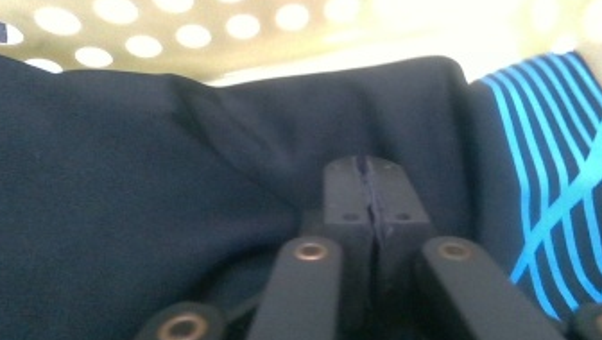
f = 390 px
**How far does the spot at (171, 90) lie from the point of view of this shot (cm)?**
12.6 cm

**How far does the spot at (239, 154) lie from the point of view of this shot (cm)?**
12.0 cm

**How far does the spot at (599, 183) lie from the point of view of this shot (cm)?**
9.3 cm

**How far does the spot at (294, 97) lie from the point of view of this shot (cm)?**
12.1 cm

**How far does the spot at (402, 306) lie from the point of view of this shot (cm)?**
7.8 cm

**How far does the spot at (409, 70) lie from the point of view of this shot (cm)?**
11.9 cm

